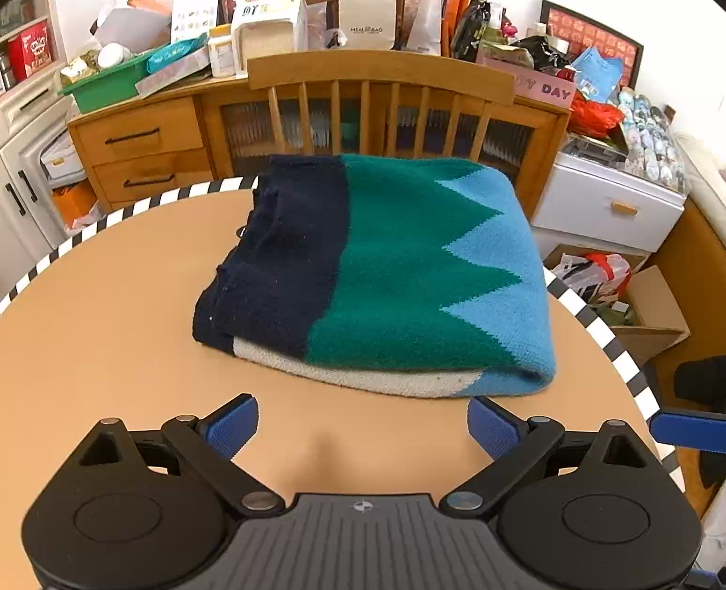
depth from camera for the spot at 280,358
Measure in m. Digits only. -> 0.263
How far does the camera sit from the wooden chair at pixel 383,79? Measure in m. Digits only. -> 0.525
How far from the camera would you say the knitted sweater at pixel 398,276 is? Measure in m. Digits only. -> 0.280
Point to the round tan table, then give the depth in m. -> 103,345, 0.280 m
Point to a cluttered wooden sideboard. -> 145,145
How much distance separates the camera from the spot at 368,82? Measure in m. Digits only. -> 0.536
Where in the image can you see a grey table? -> no grey table visible
